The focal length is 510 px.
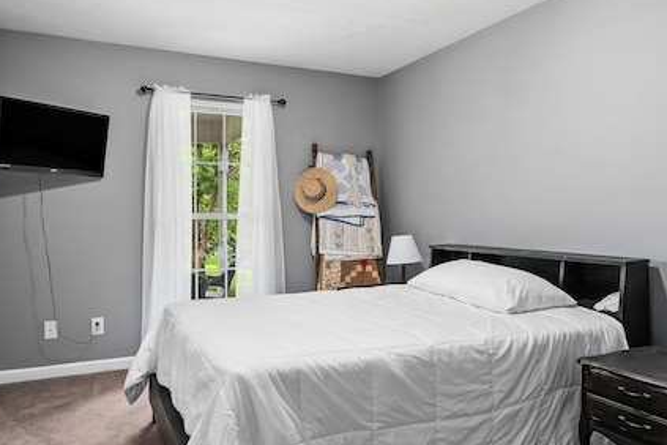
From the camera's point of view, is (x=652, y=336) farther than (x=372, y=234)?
No

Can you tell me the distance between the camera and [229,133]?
4.31 m

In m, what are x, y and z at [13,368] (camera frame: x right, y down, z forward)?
(-2.32, 1.06, 3.52)

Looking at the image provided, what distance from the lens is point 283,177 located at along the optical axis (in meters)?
4.48

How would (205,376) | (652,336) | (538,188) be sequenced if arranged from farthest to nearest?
(538,188)
(652,336)
(205,376)

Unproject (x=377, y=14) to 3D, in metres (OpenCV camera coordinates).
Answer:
(0.29, -1.39, 3.43)

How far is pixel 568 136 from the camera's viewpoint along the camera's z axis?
3114mm

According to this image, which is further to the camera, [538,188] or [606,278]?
[538,188]

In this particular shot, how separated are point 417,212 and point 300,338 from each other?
258 centimetres

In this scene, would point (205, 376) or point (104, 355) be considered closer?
point (205, 376)

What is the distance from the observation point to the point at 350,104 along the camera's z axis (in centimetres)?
479

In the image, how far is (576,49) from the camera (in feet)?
10.0

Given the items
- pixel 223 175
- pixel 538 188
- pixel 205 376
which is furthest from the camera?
pixel 223 175

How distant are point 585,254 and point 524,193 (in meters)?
0.62

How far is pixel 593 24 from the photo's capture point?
2957mm

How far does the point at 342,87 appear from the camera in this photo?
15.6 ft

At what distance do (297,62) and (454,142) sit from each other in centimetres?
152

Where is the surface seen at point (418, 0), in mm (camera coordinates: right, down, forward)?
(525, -1382, 3212)

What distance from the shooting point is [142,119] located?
12.9 ft

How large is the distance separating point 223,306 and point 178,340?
0.46 m

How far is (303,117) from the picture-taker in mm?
4554

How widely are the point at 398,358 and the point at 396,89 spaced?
326cm

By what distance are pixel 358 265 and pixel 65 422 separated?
2596 mm
